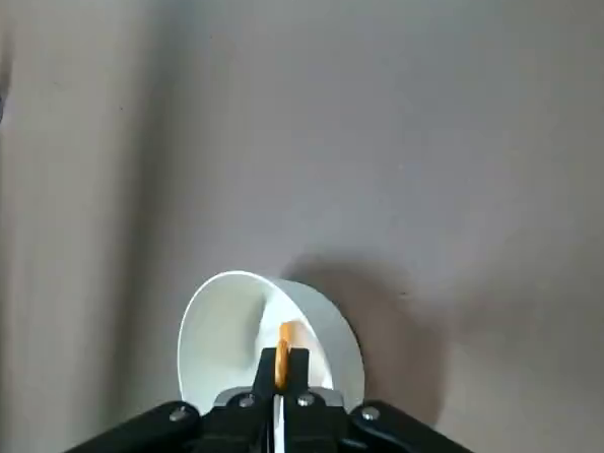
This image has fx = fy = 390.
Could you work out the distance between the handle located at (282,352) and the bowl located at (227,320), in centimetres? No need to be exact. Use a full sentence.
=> The segment joining the handle located at (282,352) and the bowl located at (227,320) has a length of 11 cm.
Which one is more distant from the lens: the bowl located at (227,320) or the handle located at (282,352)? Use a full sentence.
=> As for the bowl located at (227,320) and the handle located at (282,352), the farther away is the bowl.
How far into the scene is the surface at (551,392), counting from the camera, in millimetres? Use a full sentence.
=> The estimated depth of the surface at (551,392) from the camera is 155 mm.
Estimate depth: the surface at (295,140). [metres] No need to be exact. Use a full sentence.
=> The surface at (295,140) sits 0.24 m from the camera.
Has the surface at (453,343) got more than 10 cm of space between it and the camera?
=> yes
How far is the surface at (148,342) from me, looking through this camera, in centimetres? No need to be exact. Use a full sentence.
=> From the lens, the surface at (148,342) is about 35 cm away.
